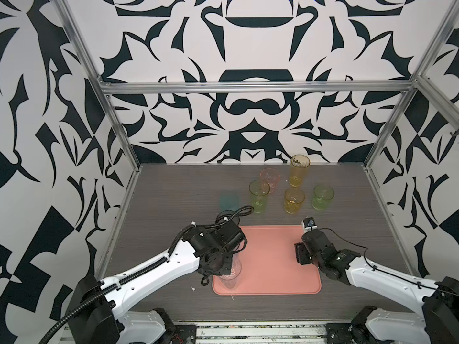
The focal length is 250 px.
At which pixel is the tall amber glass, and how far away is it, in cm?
(298, 174), 116.6 cm
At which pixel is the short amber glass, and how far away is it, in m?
(292, 204), 1.083 m
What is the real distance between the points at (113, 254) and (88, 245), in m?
0.10
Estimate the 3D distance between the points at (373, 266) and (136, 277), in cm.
51.2
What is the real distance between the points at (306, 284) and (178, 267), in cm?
53.8
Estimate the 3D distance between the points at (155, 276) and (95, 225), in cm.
63.6
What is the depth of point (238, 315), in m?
0.81
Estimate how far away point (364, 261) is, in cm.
59.7
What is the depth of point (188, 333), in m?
0.76
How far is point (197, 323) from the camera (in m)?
0.79
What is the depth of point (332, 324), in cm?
77.4
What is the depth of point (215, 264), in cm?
62.1
